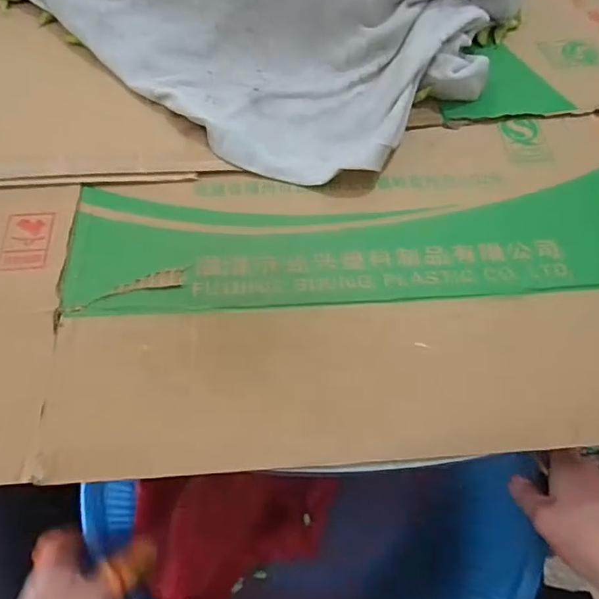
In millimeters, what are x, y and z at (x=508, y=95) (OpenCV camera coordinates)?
(211, -208, 496)

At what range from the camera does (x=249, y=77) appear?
19.62 inches

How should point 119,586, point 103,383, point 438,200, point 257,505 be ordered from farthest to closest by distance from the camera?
1. point 257,505
2. point 438,200
3. point 119,586
4. point 103,383

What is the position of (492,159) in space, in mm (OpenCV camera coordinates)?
(185, -135, 473)

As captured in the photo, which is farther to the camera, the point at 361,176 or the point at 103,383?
the point at 361,176

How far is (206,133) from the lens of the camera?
454 mm

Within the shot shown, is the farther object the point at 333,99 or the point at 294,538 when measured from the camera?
the point at 294,538

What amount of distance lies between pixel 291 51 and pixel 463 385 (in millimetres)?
362

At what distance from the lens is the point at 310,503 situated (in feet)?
1.92

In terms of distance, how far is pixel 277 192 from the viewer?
0.44 m

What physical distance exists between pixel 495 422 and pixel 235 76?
1.296 ft

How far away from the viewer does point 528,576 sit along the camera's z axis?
43.7 cm

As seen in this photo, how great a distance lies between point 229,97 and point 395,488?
0.45 meters

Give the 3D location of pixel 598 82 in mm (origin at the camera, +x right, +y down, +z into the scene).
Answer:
(308, -225, 505)

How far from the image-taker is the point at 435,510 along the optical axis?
551 mm

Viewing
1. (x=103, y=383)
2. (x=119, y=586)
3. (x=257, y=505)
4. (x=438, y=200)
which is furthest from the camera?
(x=257, y=505)

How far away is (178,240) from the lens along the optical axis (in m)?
0.42

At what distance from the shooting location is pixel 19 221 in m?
0.42

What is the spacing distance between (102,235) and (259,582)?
0.40 meters

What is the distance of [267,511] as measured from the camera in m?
0.55

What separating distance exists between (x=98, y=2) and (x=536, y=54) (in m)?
0.46

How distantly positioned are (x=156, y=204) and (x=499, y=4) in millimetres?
408
